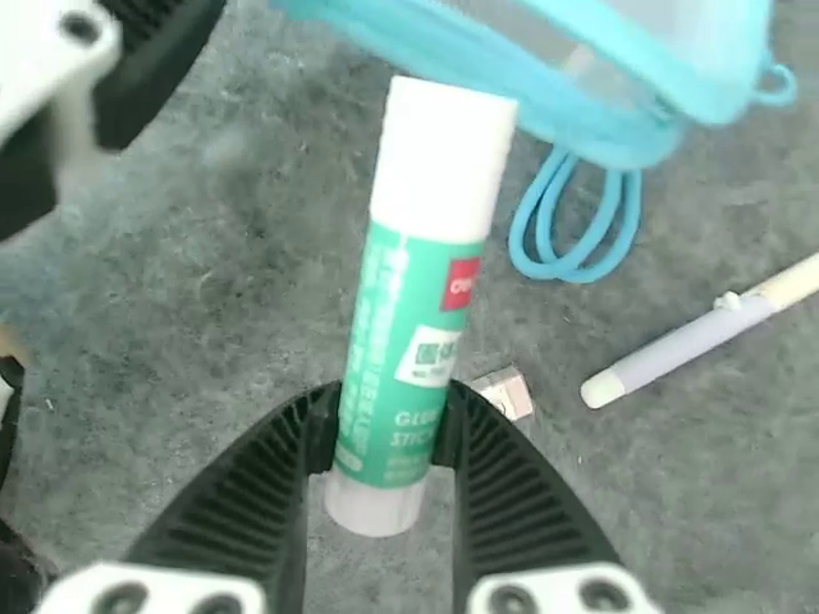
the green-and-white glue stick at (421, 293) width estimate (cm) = 2.2
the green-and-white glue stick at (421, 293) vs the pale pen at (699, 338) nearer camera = green-and-white glue stick
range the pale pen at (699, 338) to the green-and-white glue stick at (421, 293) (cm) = 15.9
